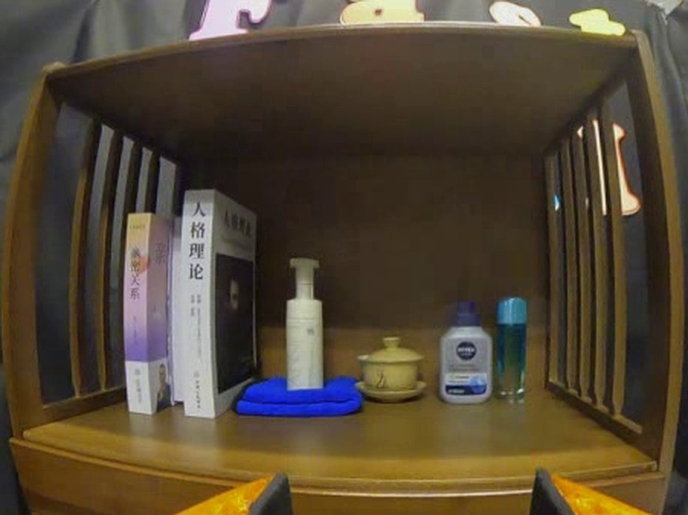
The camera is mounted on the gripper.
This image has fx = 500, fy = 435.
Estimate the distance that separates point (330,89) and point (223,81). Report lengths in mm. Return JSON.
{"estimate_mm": 107}

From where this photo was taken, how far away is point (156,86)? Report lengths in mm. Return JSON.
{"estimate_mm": 459}

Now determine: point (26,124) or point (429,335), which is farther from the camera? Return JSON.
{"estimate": "point (429,335)"}

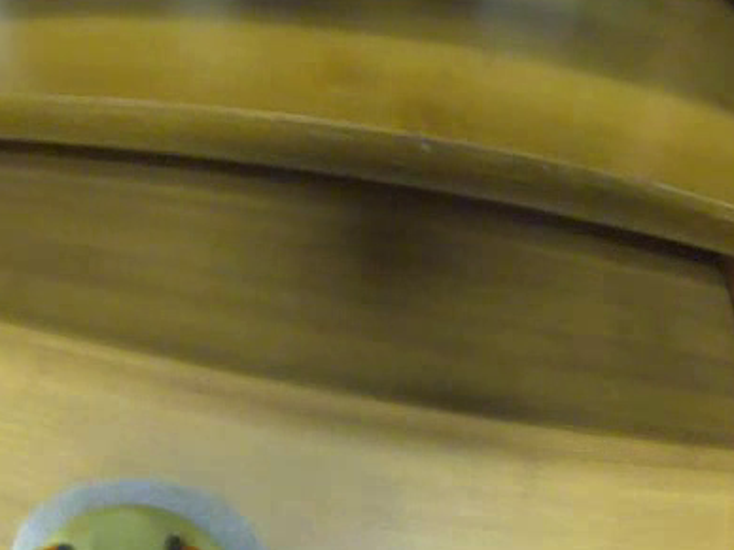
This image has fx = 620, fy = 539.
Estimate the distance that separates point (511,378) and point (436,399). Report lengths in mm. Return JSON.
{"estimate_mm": 30}

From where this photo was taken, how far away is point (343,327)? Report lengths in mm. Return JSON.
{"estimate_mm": 218}

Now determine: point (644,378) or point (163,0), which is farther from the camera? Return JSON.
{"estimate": "point (644,378)"}

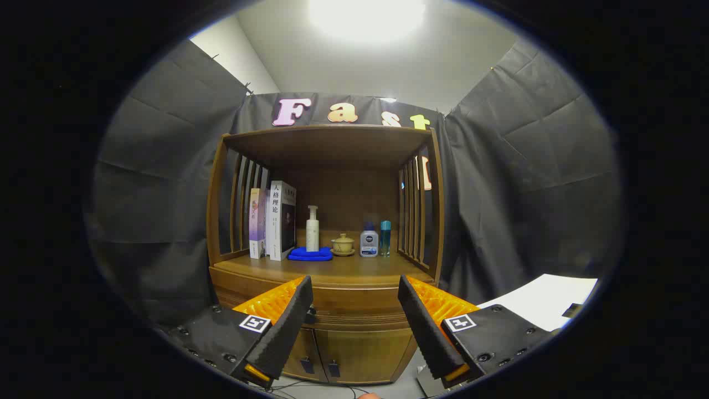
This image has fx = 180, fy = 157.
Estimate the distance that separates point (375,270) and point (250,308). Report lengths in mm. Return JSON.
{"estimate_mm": 398}

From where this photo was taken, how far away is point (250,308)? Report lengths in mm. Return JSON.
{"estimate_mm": 80}

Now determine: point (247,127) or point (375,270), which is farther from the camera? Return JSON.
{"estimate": "point (247,127)"}

